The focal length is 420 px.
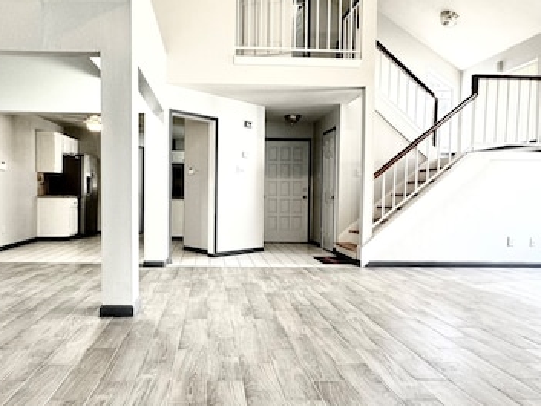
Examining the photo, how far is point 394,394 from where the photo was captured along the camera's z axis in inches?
87.5

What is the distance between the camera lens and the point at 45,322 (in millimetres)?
3091

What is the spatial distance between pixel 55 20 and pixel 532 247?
6.64m

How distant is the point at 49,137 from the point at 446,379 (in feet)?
25.3

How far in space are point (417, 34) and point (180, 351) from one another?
7850mm

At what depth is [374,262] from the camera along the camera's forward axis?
6.10m

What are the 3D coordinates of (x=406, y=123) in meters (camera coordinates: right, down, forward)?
(2.26, -1.35, 7.53)

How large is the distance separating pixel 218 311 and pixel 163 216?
7.77 ft

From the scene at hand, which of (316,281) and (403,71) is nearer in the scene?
(316,281)

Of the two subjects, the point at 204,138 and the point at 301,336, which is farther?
the point at 204,138

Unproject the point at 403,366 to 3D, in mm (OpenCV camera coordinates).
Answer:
(771, 978, 2601)

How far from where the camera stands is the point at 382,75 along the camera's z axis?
299 inches

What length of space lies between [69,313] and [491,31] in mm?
7460

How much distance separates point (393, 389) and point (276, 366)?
0.64 m

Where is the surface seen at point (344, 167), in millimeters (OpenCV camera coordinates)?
(1198, -593, 7383)

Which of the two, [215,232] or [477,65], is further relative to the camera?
[477,65]

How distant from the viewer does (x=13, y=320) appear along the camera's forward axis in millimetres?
3095

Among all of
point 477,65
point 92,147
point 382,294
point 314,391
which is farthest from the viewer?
point 92,147

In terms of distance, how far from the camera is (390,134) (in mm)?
7522

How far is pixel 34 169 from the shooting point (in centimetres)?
767

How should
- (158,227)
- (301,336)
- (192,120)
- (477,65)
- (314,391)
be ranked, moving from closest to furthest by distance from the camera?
1. (314,391)
2. (301,336)
3. (158,227)
4. (192,120)
5. (477,65)

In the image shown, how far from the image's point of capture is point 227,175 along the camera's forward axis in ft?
21.7

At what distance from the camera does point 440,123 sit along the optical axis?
6104mm
